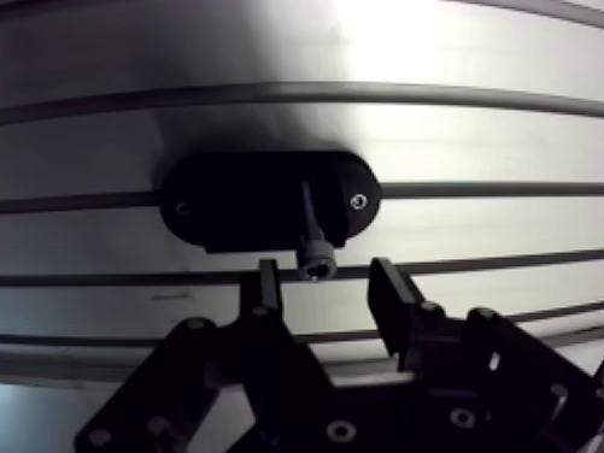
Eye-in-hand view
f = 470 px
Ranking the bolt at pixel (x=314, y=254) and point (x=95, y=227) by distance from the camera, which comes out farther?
My answer is point (x=95, y=227).

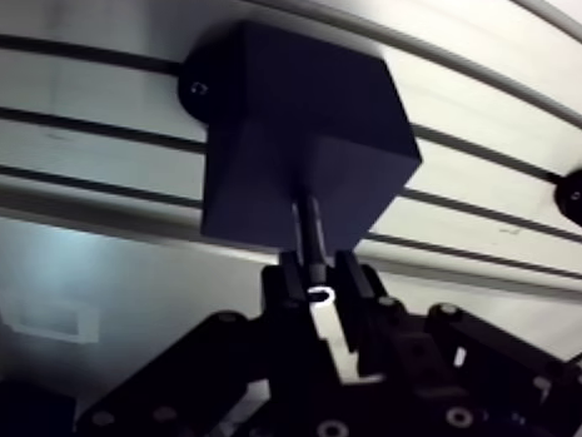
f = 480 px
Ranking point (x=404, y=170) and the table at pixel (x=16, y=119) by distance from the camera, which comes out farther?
My answer is the table at pixel (x=16, y=119).

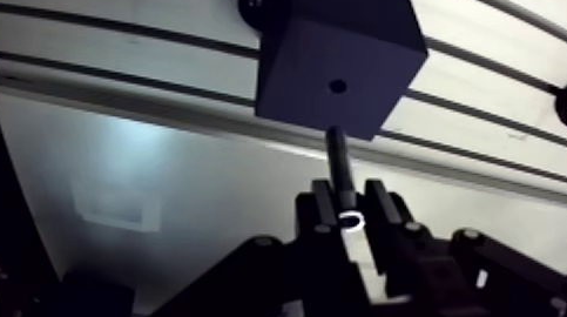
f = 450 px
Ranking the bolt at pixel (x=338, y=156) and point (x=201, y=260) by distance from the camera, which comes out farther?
My answer is point (x=201, y=260).

